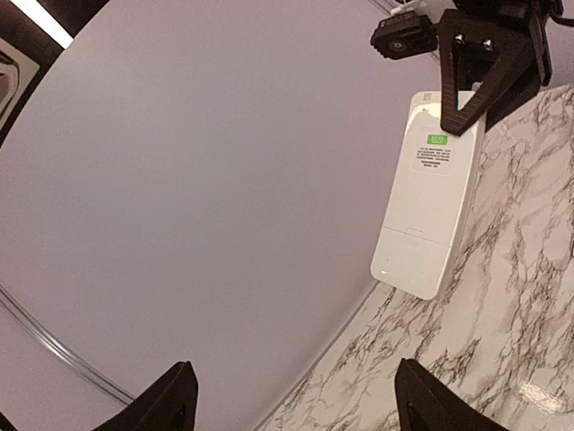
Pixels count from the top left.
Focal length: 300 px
Between point <297, 31> and point <393, 258>, what's closest to the camera? -> point <393, 258>
Between point <297, 333> and point <430, 12>, what's closest to the camera? -> point <430, 12>
Say the depth of point <294, 314>. No need to be exact. Spell it out. -> sixty-seven centimetres
how far between point <393, 258> and point <281, 290>
No need to be exact. Spell it out. -> forty-nine centimetres
I'd like the distance from the camera to point <281, 290>. No need to be exact. Spell it out. -> sixty-six centimetres
Determine whether point <333, 126> is located at a distance greater than 40 centimetres from the camera. -> yes
